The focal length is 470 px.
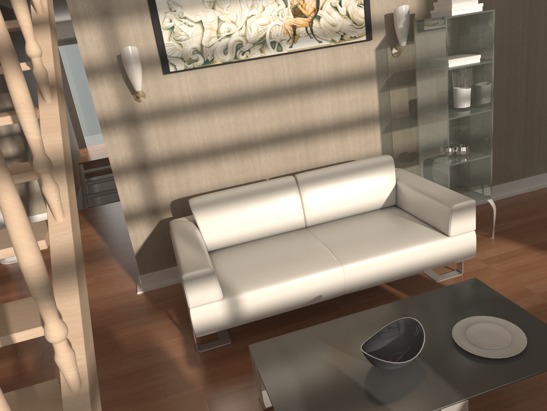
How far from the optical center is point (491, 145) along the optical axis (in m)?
3.31

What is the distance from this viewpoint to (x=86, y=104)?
9492mm

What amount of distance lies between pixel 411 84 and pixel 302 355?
7.99 ft

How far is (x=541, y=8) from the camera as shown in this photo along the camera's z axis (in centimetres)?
381

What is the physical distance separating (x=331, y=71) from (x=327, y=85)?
10cm

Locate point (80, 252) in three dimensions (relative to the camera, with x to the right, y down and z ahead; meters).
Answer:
(-0.63, 0.15, 1.55)

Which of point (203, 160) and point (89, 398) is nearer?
point (89, 398)

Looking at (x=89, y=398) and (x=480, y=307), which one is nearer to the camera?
(x=89, y=398)

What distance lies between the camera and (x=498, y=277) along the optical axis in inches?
120

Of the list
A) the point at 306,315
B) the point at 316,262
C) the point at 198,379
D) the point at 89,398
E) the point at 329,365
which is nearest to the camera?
the point at 89,398

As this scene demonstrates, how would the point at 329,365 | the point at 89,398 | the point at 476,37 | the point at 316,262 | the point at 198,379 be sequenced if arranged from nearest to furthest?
the point at 89,398 < the point at 329,365 < the point at 198,379 < the point at 316,262 < the point at 476,37

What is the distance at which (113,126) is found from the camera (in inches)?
125

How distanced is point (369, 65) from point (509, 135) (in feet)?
4.90

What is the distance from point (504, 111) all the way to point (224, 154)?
2.42 m

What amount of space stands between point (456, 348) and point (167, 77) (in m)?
2.39

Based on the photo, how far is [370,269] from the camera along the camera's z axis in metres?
2.74

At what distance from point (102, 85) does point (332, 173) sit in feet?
5.34

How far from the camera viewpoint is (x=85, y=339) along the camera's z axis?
1342 mm

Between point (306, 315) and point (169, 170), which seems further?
point (169, 170)

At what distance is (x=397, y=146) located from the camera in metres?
3.82

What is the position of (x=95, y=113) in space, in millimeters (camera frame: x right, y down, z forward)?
(-3606, -1865, 9590)

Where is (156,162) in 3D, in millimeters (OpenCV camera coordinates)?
(-819, -302, 3325)

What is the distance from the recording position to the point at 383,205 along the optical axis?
335 cm
